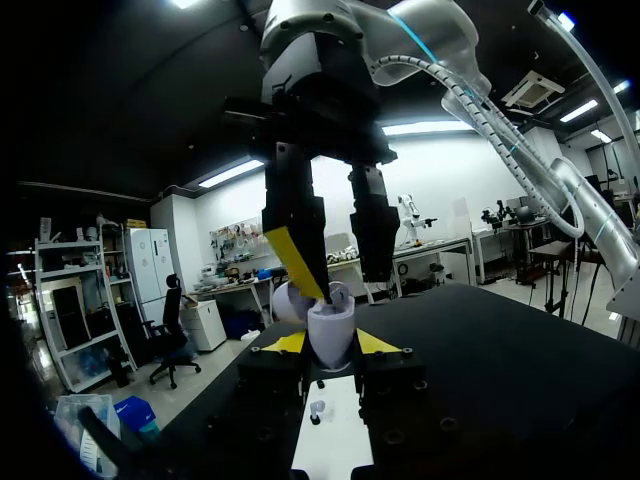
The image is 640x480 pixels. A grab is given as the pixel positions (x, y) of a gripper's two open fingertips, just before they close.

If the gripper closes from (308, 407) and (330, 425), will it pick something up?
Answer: Yes

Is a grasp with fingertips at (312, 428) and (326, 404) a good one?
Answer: Yes

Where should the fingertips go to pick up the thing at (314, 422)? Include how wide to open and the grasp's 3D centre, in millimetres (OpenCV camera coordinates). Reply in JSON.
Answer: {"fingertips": [[302, 421], [336, 410]], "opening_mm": 45, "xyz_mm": [-19, 204, 202]}

